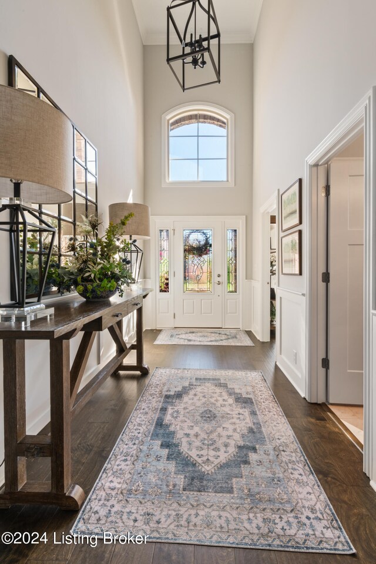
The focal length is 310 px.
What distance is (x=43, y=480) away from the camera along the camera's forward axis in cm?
167

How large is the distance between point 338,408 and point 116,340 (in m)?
2.07

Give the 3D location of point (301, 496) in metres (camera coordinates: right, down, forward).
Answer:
(0.56, 1.05, 1.53)

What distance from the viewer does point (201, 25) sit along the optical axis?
5586mm

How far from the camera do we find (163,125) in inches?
233

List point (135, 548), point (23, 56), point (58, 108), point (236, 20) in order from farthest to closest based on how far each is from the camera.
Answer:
point (236, 20), point (58, 108), point (23, 56), point (135, 548)

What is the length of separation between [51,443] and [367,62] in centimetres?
258

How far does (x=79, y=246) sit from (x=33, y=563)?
1716 mm

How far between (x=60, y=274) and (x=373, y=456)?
6.95ft

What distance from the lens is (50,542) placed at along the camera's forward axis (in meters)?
1.29

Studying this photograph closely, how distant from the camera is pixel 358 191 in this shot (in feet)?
8.42

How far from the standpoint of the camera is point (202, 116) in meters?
6.05

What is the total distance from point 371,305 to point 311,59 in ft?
7.29

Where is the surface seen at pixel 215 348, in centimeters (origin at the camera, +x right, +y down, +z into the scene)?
(39, 94, 441)

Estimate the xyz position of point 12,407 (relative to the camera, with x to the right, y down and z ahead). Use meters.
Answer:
(-0.84, 0.60, 1.49)

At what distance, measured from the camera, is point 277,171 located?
3859 mm

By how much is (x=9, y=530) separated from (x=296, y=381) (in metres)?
2.44

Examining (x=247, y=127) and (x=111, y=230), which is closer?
(x=111, y=230)

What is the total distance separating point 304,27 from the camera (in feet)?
9.29

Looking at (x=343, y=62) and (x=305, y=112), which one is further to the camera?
(x=305, y=112)

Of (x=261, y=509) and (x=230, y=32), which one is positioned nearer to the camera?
(x=261, y=509)

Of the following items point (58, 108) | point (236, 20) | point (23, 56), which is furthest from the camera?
point (236, 20)

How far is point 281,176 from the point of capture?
368cm
